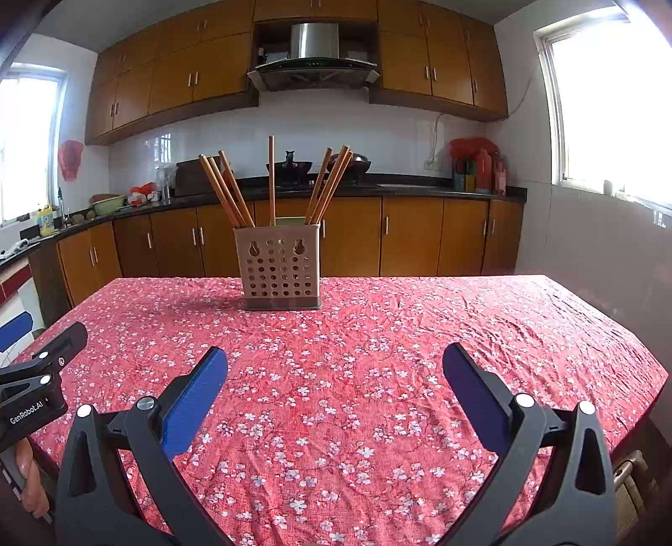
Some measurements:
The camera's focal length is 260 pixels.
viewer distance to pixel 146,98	1216 mm
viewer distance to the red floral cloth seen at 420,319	393 mm
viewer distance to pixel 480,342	322 mm
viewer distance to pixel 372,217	1513 mm
